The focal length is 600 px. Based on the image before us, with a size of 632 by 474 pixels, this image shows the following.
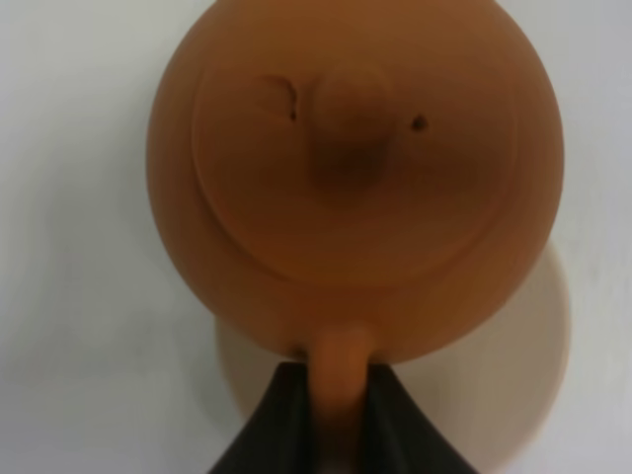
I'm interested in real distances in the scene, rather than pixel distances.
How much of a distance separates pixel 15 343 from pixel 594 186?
0.665 feet

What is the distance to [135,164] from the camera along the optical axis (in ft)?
0.70

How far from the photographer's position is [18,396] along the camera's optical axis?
8.52 inches

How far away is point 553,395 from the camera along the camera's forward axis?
18.4cm

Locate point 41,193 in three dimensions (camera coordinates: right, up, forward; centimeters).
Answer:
(-10.1, 1.7, 21.9)

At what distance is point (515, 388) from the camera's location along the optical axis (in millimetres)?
185

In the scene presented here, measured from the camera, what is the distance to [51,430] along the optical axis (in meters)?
0.21

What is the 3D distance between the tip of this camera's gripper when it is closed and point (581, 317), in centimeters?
9.7

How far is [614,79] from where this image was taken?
0.18m

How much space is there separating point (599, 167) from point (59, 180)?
18.2cm

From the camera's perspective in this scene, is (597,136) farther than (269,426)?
Yes

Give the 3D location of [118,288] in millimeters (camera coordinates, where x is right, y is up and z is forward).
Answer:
(-71, -17, 211)

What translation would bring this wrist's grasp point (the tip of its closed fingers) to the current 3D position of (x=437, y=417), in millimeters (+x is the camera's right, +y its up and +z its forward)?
(33, -25, 63)

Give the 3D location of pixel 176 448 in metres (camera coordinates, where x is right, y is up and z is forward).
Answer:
(-0.049, -0.071, 0.206)

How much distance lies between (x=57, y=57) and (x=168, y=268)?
0.09 metres

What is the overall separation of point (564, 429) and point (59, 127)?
198 millimetres

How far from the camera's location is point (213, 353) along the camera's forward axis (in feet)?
0.67

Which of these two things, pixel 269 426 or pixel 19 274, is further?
pixel 19 274

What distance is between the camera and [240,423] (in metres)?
0.20

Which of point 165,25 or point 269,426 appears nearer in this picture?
point 269,426

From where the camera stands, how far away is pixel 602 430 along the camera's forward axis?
0.18 metres

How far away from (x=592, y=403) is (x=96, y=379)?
0.535 feet

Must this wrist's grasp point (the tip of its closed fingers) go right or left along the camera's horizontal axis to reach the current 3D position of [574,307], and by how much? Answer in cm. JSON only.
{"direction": "right", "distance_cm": 7.4}

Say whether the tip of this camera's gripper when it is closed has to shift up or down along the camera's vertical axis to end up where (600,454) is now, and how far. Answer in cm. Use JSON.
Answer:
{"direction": "down", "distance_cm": 3.4}

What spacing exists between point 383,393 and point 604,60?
0.14 m
